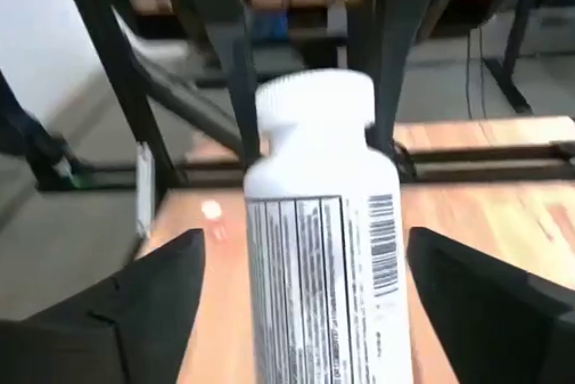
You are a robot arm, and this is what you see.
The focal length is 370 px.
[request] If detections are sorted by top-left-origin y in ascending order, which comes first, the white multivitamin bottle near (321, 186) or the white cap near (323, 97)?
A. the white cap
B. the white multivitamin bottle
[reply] A
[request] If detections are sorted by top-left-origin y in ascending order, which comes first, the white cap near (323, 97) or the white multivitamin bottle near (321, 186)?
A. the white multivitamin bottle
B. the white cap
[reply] B
